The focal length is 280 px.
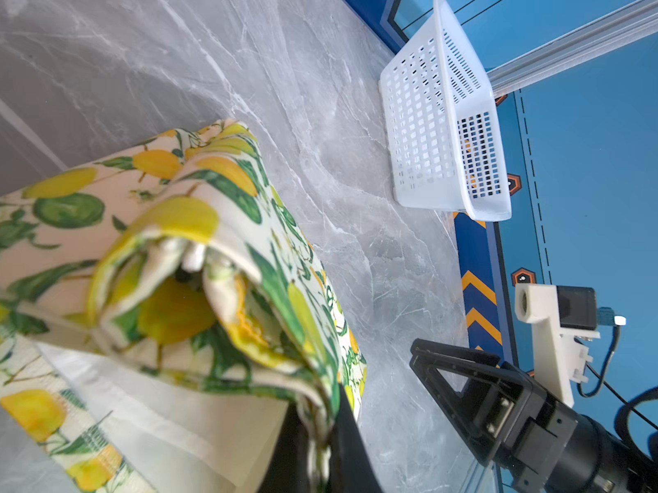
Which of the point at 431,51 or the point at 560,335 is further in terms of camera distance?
the point at 431,51

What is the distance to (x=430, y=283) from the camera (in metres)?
0.487

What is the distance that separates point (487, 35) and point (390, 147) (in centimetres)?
32.8

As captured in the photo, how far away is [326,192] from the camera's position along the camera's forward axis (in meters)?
0.298

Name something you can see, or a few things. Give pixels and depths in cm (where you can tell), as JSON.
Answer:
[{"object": "lemon skirt", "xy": [172, 264]}, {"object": "white perforated basket", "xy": [438, 127], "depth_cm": 34.1}]

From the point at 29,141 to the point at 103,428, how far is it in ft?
0.436

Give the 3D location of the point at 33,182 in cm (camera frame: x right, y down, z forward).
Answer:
(-14.3, -2.9, 12.7)

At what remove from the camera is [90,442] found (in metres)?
0.123

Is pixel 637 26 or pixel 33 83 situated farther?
pixel 637 26

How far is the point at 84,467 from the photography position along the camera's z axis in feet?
0.402

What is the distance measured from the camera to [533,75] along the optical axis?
59.0 centimetres

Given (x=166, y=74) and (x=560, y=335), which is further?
(x=560, y=335)

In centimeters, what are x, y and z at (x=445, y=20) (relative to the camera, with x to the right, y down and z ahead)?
(15.4, -28.2, 36.9)

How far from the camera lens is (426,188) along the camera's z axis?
36.7cm

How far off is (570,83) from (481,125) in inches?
6.77

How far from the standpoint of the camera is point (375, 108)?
0.404m

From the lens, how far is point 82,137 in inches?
5.64

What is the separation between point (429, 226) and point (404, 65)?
9.98 inches
